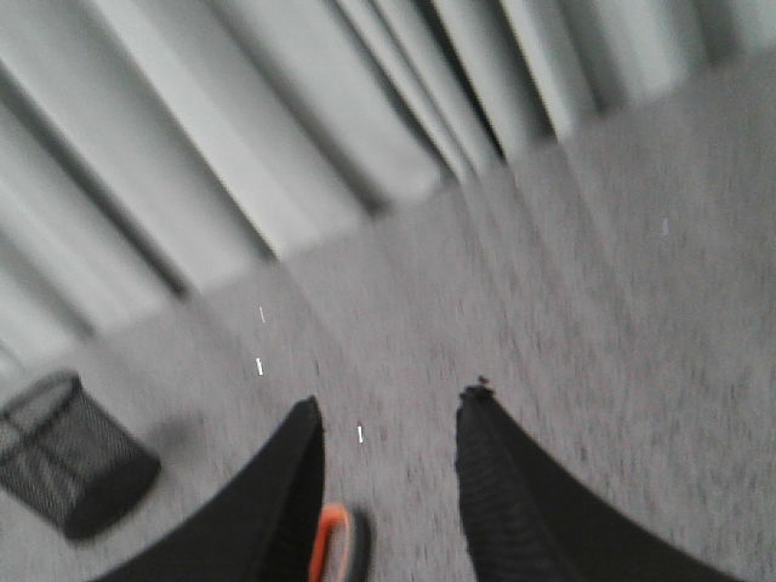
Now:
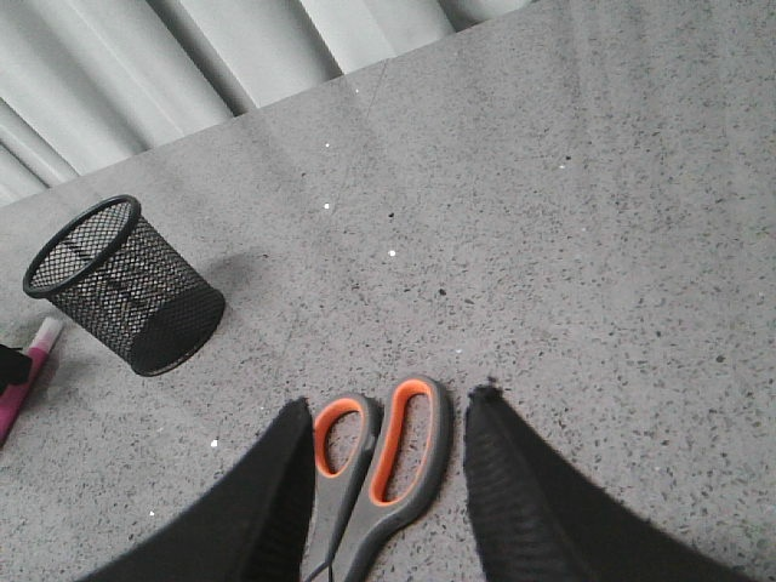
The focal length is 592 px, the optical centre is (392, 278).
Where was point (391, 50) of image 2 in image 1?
[316, 230]
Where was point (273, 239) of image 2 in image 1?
[209, 401]
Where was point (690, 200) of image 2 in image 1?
[553, 330]
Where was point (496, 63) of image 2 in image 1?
[404, 236]
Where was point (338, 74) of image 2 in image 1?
[269, 250]
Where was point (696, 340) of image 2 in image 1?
[563, 440]
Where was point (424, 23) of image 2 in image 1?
[344, 208]
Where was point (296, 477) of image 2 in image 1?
on the gripper
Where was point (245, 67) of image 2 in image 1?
[188, 253]
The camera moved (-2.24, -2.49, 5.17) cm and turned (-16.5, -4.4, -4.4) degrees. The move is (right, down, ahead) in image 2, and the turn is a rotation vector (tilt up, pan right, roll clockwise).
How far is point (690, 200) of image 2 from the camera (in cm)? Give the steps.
Match in image 1: (553, 330)
Lens distortion: small
With the camera's turn undone = (553, 330) rotated by (16.5, 4.4, 4.4) degrees = (608, 172)
Disparity in x = 608 - 690 = -82 px
Pixels from centre = 608 - 392 = 216 px
Depth = (focal length * move right - pixels from centre * move ahead) / disparity = (592 * (-2.24) - 216 * 5.17) / (-82) = (-1326.08 - 1116.72) / (-82) = -2442.8 / (-82) = 29.8 cm
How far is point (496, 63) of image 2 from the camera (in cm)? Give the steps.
Match in image 1: (404, 236)
Lens distortion: small
With the camera's turn undone = (404, 236) rotated by (16.5, 4.4, 4.4) degrees = (463, 58)
Disparity in x = 463 - 496 = -33 px
Pixels from centre = 463 - 392 = 71 px
Depth = (focal length * move right - pixels from centre * move ahead) / disparity = (592 * (-2.24) - 71 * 5.17) / (-33) = (-1326.08 - 367.07) / (-33) = -1693.15 / (-33) = 51.3 cm
